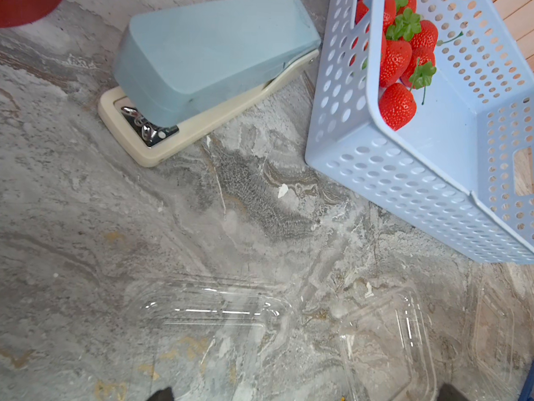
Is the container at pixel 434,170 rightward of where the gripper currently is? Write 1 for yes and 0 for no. 1
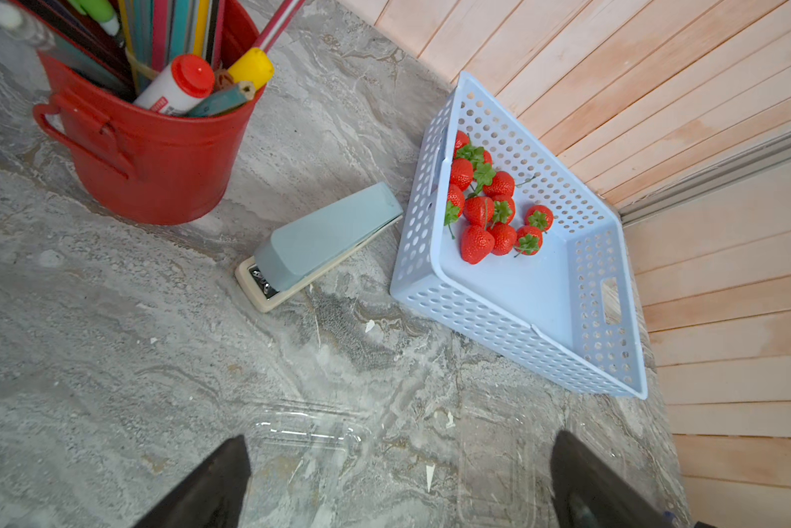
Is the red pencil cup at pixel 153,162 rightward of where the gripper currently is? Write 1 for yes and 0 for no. 0
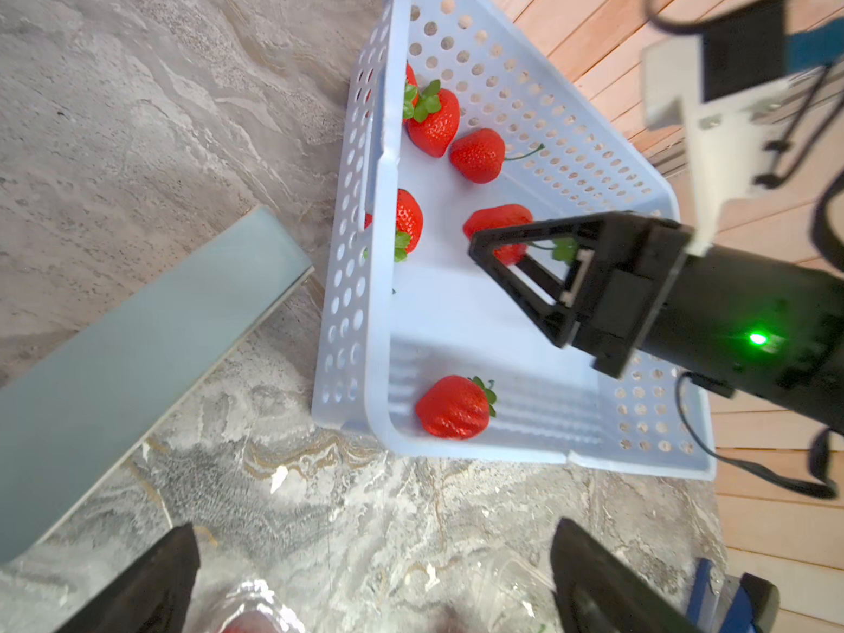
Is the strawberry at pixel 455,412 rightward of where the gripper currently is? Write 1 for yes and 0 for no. 1
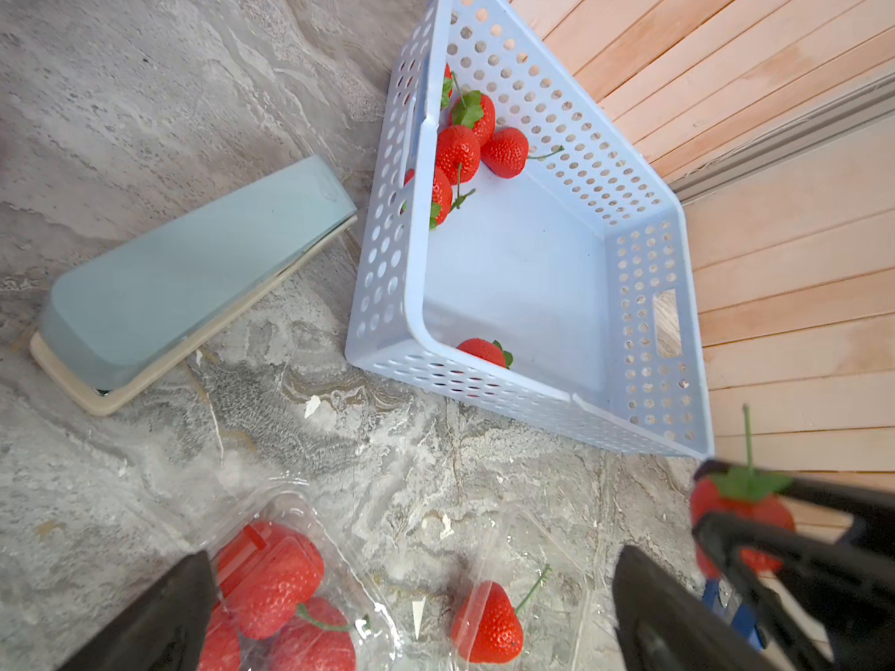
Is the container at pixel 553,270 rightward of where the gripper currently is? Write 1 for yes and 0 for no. 1
